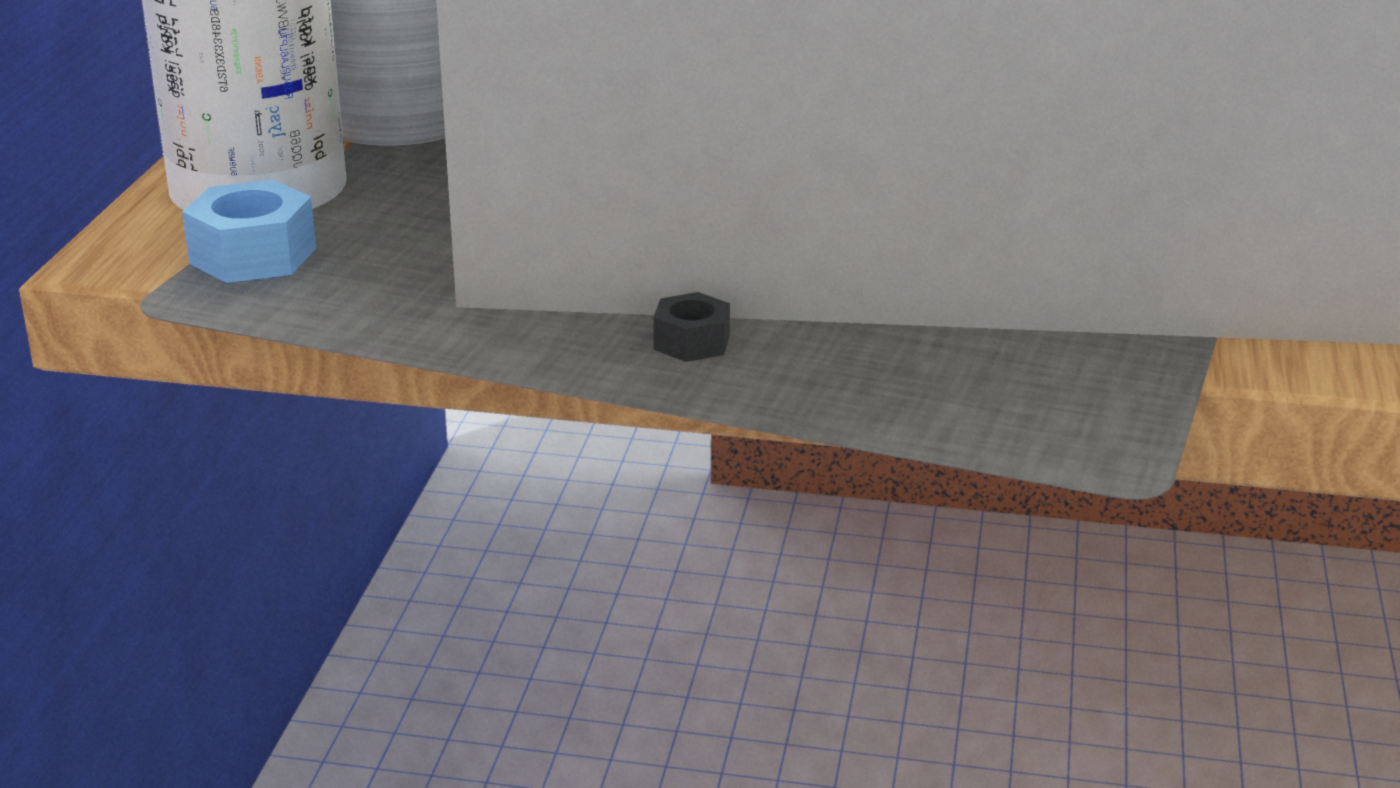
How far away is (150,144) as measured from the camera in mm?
1307

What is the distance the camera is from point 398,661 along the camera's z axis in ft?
5.711

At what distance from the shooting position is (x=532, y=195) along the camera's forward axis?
542 mm

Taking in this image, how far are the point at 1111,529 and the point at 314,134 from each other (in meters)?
1.429

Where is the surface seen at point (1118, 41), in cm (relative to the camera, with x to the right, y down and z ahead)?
(10.7, -9.0, 50.7)

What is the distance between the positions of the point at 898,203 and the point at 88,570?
880 mm

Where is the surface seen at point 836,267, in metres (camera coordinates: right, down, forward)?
(0.037, -0.035, 0.545)

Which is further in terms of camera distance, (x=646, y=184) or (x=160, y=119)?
(x=160, y=119)

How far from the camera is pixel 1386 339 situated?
0.542 meters

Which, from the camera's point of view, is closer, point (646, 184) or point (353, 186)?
point (646, 184)

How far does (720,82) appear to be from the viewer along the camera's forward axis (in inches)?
20.54

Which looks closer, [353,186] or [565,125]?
[565,125]

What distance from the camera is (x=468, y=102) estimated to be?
0.530 meters

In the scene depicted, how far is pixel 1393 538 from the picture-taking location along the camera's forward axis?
6.188 feet

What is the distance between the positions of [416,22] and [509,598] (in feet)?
4.026

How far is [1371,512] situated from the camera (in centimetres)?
187.7

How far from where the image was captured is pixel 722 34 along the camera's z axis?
0.515m

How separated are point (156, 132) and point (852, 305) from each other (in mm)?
875

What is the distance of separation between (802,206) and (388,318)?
0.119m

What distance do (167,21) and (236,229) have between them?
0.070m

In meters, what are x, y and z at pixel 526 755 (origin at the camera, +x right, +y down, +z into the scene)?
(-0.142, 0.296, 1.631)
